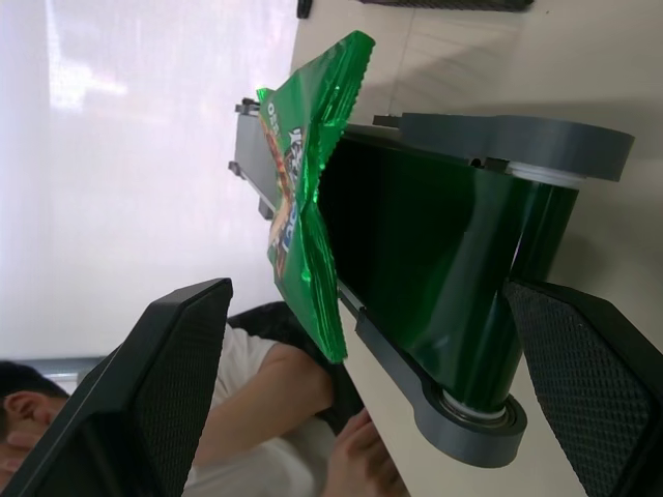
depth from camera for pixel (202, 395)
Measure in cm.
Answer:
About 8.2 centimetres.
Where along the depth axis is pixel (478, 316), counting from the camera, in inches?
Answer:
Somewhere near 4.5 inches.
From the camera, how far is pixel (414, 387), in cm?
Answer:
13.0 centimetres, roughly.
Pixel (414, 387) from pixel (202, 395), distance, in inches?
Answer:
Roughly 2.9 inches in a straight line.
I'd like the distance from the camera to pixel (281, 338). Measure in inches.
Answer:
Roughly 33.3 inches from the viewpoint.
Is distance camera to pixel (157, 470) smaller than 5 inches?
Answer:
Yes.
